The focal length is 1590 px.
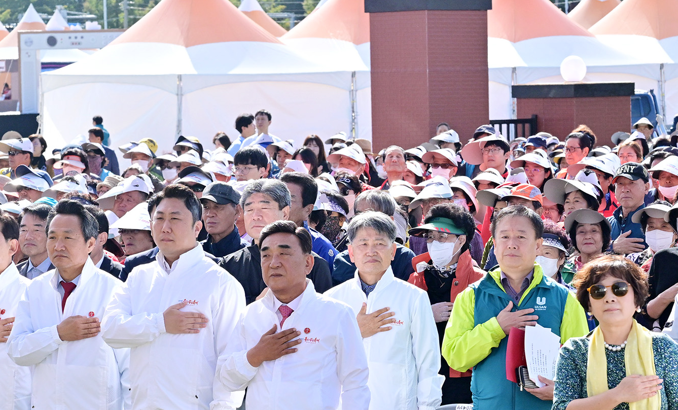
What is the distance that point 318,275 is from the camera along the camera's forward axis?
755 centimetres

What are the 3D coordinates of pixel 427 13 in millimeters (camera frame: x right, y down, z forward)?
(1379, -2980, 24949)

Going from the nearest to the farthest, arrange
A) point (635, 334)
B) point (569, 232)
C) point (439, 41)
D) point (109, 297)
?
point (635, 334), point (109, 297), point (569, 232), point (439, 41)

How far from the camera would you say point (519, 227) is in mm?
6999

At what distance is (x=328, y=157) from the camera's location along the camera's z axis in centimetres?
1505

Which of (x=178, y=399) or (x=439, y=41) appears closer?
(x=178, y=399)

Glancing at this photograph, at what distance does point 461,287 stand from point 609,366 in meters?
2.55

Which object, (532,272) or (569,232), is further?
(569,232)

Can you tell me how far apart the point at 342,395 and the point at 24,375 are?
1.64 meters

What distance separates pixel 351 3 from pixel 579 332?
2466cm

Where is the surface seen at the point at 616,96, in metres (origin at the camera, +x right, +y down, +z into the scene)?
(4.30, -1.67, 24.85)

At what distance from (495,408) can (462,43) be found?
60.6 feet

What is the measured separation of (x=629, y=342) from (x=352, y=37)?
24894 millimetres

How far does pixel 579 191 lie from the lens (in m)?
10.0

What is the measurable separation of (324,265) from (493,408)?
111cm

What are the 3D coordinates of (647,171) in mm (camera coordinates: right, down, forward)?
(2441, -264, 12663)

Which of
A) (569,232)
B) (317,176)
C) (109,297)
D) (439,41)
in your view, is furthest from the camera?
(439,41)

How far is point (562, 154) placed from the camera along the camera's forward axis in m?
16.5

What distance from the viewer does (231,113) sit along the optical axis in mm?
28264

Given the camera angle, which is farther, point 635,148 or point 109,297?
point 635,148

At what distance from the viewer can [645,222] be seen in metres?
9.39

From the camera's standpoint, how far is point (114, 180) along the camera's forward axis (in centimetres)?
1249

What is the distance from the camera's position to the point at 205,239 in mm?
9298
